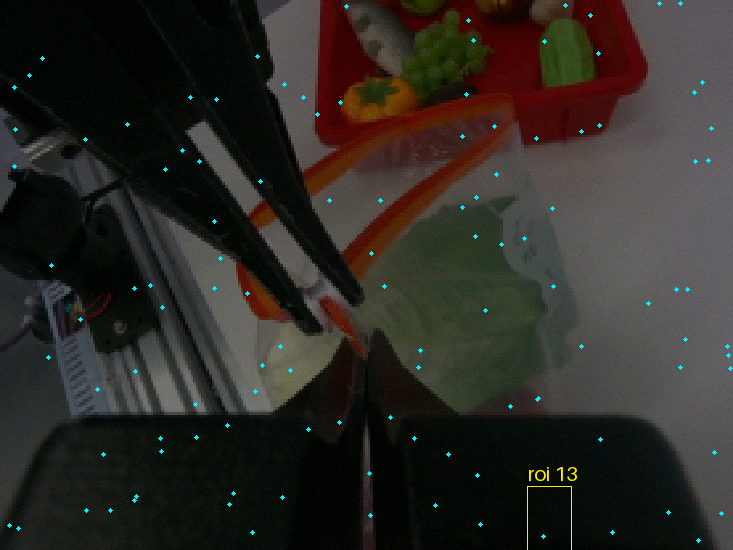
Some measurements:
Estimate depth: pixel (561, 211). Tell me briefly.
In this image, the depth of pixel (561, 211) is roughly 41.6 cm.
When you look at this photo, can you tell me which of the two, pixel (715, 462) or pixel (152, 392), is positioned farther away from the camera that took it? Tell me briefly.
Comparing pixel (715, 462) with pixel (152, 392), the object at greater depth is pixel (152, 392).
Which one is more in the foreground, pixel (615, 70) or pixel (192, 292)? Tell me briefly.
The nearer to the camera, of pixel (615, 70) and pixel (192, 292), is pixel (615, 70).
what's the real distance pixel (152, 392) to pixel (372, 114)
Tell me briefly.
Pixel (372, 114) lies at a distance from pixel (152, 392) of about 34.5 cm.
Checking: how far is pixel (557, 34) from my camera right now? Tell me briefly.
The distance between the lens and pixel (557, 34) is 44.4 cm.
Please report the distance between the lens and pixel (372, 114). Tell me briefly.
Seen from the camera, pixel (372, 114) lies at a depth of 43.0 cm.
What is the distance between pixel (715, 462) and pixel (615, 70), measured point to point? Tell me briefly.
Going straight from pixel (715, 462) to pixel (615, 70) covers 33.0 cm.
